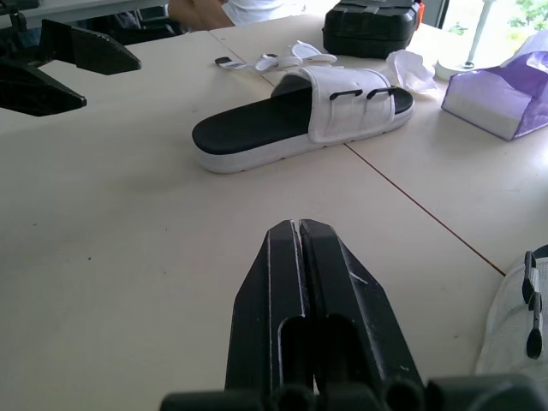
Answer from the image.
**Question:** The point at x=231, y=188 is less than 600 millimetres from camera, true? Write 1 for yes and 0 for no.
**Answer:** 1

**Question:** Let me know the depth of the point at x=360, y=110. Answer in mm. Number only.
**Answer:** 336

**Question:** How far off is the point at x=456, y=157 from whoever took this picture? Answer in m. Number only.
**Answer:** 0.338

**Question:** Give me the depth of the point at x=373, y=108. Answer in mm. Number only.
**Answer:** 340

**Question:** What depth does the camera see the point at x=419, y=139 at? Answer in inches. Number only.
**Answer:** 14.3

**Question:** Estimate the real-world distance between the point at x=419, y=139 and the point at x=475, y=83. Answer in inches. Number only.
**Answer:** 3.4

